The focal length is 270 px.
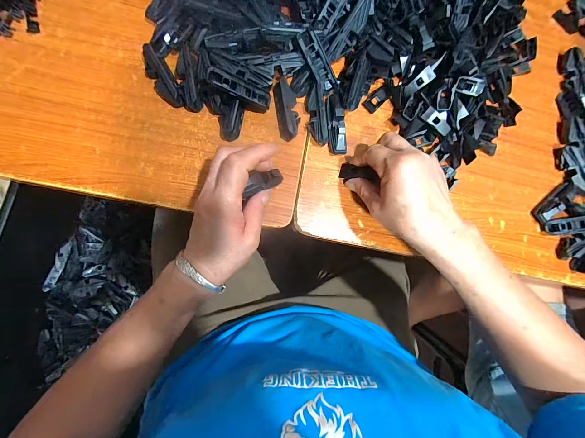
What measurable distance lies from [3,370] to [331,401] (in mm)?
804

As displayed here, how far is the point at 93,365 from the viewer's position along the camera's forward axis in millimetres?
233

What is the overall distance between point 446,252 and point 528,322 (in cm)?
9.8

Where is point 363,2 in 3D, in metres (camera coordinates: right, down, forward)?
(0.080, -0.246, 0.307)

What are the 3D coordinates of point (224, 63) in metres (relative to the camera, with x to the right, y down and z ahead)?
(-0.076, -0.176, 0.306)

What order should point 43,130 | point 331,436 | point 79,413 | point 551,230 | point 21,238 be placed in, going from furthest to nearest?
1. point 21,238
2. point 551,230
3. point 43,130
4. point 79,413
5. point 331,436

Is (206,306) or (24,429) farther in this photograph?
(206,306)

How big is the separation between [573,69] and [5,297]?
1.101 meters

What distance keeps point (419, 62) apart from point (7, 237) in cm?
81.3

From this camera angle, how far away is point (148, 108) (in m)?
0.315

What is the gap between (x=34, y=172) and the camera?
291 millimetres

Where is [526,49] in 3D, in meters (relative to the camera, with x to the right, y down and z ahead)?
(0.335, -0.244, 0.388)

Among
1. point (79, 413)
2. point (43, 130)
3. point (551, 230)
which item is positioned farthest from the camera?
point (551, 230)

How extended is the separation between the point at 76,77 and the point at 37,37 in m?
0.064

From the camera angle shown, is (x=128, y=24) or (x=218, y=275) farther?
(x=128, y=24)

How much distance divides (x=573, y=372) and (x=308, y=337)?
0.242m

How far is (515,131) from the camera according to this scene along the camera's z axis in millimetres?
377

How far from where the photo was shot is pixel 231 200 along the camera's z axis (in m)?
0.235

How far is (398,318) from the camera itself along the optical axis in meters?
0.465

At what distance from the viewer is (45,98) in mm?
303

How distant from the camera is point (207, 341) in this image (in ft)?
1.120

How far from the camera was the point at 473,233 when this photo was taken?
0.253 meters

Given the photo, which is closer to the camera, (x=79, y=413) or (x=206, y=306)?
(x=79, y=413)
